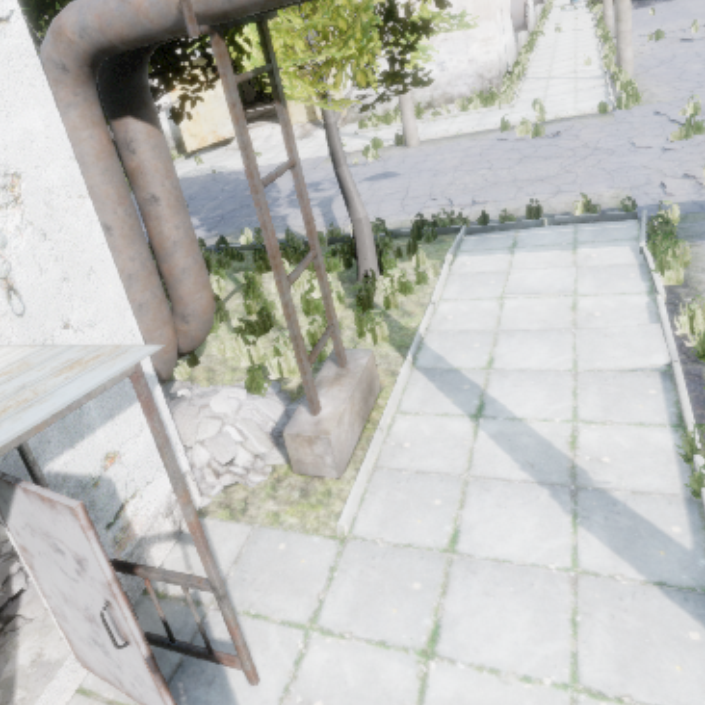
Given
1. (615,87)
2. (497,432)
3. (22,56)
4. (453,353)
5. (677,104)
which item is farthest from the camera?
(615,87)

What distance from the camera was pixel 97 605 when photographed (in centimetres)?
447

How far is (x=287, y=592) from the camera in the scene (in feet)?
19.4

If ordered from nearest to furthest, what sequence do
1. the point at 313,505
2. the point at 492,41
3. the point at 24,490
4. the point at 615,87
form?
the point at 24,490 < the point at 313,505 < the point at 615,87 < the point at 492,41

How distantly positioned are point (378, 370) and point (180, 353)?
277cm

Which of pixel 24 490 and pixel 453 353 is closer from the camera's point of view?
pixel 24 490

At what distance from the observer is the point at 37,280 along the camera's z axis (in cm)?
477

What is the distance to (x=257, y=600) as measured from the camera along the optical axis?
5.88 m

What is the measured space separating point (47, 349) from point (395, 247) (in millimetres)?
9357

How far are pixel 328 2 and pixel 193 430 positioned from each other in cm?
608

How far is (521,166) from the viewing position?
15.8 metres

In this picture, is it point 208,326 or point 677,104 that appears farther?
point 677,104

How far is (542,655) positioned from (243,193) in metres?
17.0

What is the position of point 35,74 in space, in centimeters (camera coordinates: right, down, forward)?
(-266, -234, 465)

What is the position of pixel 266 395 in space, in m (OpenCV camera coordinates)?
(-1.25, 0.57, 8.77)

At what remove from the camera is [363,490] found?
6.82 metres

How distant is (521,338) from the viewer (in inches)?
350

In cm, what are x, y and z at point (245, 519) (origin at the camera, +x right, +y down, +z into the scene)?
(-118, 175, 678)

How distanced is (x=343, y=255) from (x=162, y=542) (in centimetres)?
762

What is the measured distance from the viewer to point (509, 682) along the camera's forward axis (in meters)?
4.97

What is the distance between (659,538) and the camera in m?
5.82

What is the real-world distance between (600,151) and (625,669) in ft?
44.2

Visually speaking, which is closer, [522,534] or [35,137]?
[35,137]
